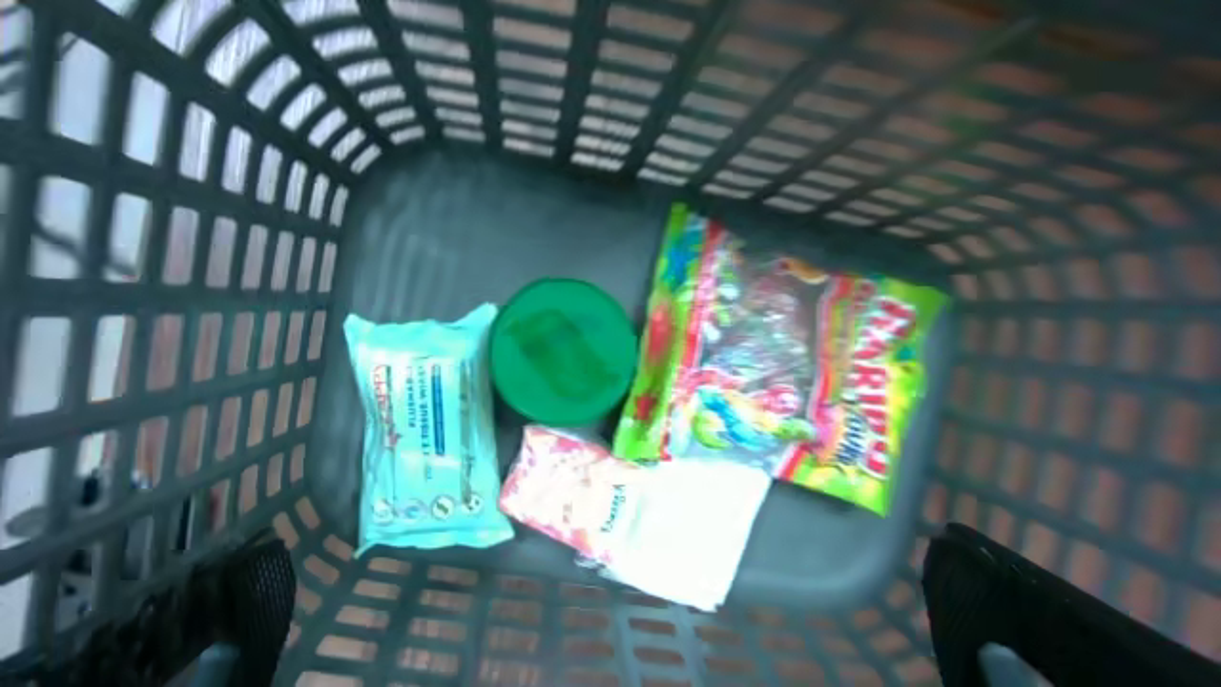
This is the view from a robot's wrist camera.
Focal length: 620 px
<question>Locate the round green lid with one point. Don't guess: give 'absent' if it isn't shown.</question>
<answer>(563, 353)</answer>
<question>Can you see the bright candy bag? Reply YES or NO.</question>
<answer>YES.</answer>
